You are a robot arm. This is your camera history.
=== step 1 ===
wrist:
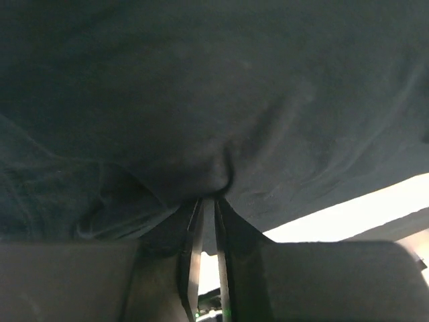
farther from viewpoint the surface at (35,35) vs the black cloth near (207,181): the black cloth near (207,181)
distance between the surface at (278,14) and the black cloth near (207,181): 8 cm
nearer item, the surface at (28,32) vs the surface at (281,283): the surface at (281,283)
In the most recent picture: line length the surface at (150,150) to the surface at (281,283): 8 cm
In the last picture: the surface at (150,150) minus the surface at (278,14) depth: 2 cm
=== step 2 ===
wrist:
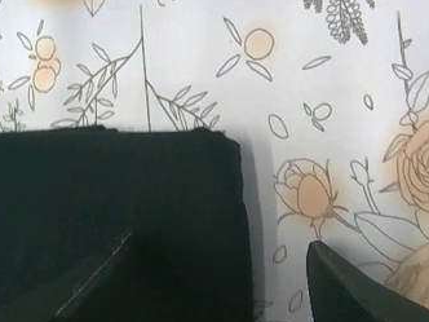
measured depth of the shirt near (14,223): 17 cm
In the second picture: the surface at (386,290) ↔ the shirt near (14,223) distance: 12 cm
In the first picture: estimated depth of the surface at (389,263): 3 cm
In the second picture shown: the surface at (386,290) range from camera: 10 cm
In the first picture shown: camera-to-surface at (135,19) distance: 7 cm
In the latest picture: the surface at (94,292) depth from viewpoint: 10 cm
